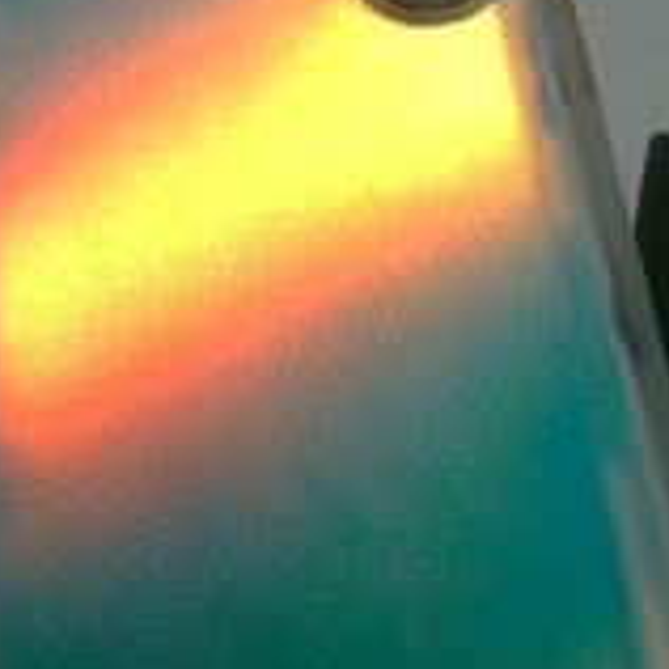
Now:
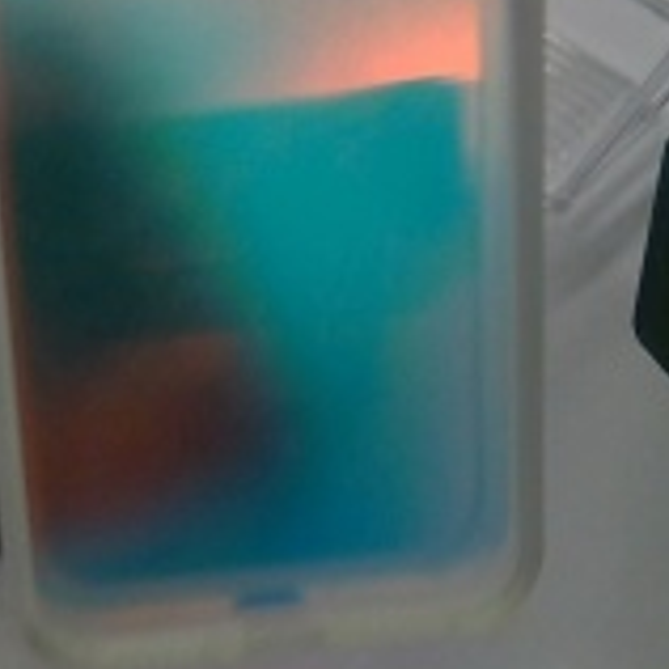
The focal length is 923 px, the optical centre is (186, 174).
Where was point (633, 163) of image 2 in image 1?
out of view
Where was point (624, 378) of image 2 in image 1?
out of view
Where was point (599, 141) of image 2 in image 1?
out of view
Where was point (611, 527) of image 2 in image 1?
out of view
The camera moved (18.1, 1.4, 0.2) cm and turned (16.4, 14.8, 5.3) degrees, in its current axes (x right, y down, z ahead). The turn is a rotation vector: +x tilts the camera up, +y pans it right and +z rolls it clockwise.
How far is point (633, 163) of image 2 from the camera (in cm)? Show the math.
In image 1: out of view, so can't triangulate
Estimated depth ≈ 30.4 cm
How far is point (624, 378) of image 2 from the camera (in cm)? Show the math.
In image 1: out of view, so can't triangulate
Estimated depth ≈ 23.8 cm
